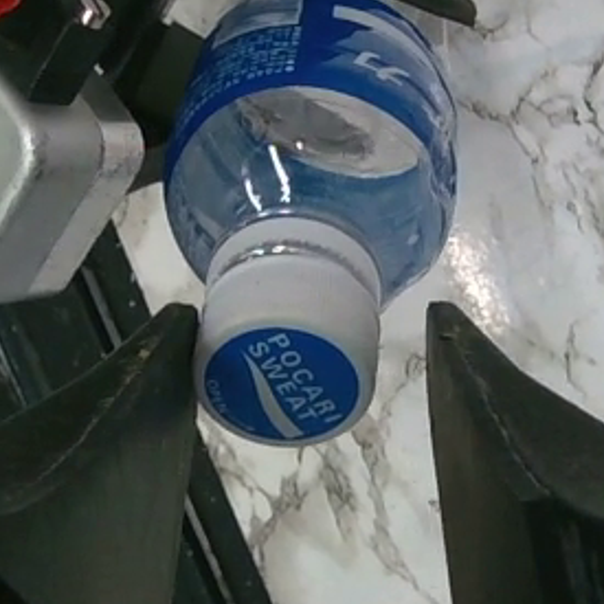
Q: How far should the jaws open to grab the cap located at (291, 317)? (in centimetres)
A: 2.8 cm
